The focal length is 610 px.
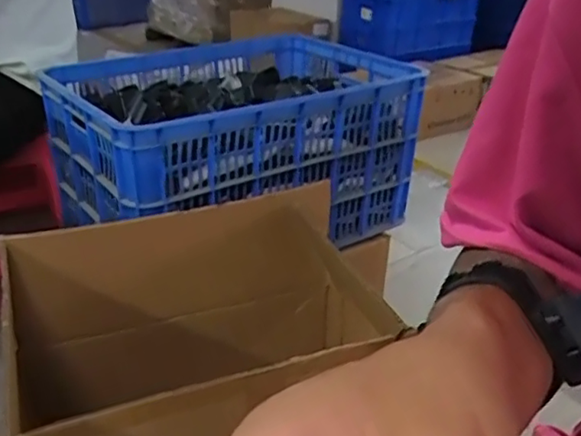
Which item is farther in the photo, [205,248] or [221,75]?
[221,75]

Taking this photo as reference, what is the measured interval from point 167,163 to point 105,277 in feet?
0.59

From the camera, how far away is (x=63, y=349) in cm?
86.5

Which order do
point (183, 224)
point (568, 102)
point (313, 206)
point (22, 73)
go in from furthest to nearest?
1. point (22, 73)
2. point (313, 206)
3. point (183, 224)
4. point (568, 102)

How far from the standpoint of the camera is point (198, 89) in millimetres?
1087

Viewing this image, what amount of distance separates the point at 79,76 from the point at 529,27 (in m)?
0.91

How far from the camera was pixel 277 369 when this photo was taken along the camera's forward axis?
0.56 m

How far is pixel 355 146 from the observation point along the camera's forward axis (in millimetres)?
1012

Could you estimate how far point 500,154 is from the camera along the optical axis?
1.143 feet

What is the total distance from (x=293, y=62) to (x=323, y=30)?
1681mm

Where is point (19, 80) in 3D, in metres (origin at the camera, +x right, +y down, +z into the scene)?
(-0.649, -0.329, 1.419)

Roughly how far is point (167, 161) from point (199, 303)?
0.721 feet

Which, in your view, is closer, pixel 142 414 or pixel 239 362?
pixel 142 414

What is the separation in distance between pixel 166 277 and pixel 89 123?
0.25 m

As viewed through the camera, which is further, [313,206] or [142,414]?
[313,206]

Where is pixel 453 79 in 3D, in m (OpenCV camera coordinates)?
(0.740, -0.631, 2.797)

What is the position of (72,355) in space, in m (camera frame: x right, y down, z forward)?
(-0.320, 0.201, 0.872)

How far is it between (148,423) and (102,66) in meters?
0.73

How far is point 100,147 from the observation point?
34.75 inches

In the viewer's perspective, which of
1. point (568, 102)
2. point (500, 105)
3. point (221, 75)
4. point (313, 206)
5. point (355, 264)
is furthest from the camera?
point (221, 75)

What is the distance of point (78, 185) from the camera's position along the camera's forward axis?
104.8 centimetres

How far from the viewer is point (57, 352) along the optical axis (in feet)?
2.83

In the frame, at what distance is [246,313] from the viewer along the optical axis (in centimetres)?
92.9
